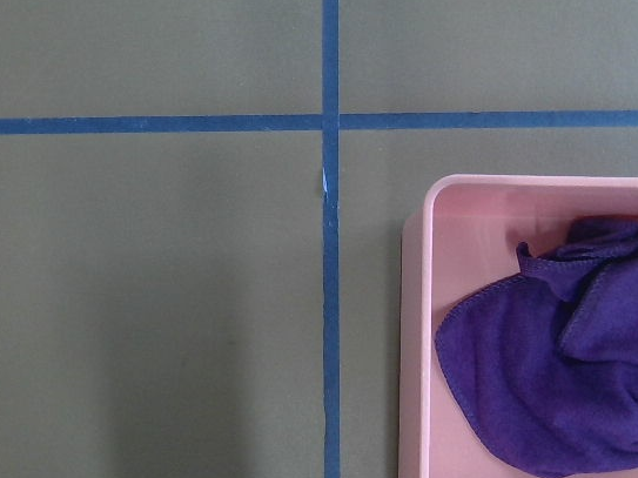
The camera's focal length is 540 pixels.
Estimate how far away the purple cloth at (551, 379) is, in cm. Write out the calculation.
Real size ≈ 13.4 cm
Opposite edges: (551, 251), (551, 477)
Size in the image = 477 - 251 = 226 px
Distance = focal length * real size / size in the image = 540 * 13.4 / 226 = 32.0 cm
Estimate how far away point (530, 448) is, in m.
0.317
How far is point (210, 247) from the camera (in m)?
0.346
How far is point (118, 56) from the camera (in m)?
0.346
